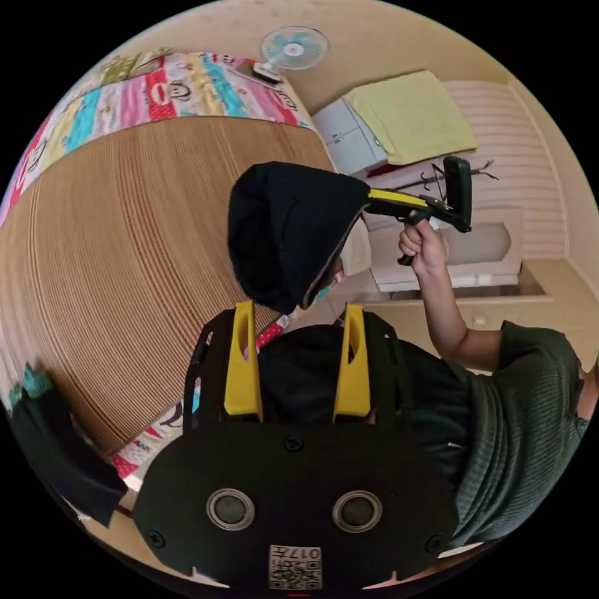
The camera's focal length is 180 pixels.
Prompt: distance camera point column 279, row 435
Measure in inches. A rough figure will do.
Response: 2

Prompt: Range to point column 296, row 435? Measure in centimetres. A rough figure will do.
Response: 5

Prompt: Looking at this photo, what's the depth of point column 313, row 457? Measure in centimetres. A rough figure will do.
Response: 4

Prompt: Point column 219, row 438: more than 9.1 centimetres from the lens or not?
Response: no

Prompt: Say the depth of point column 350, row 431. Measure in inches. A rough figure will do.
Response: 2

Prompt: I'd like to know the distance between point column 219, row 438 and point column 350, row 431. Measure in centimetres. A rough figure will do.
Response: 4

